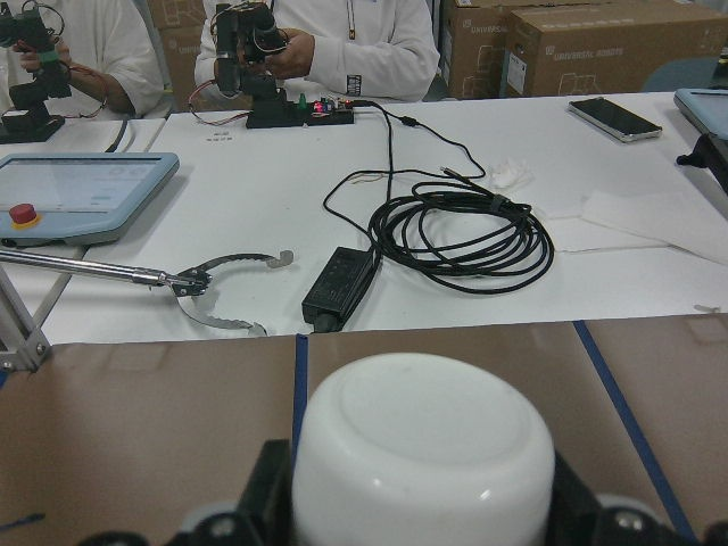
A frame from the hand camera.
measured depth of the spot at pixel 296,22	120 cm
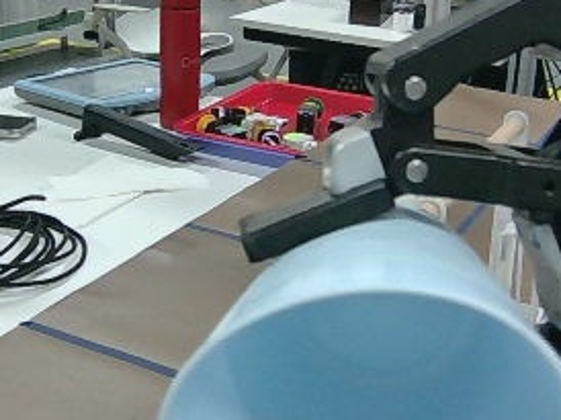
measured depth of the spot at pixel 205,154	130 cm
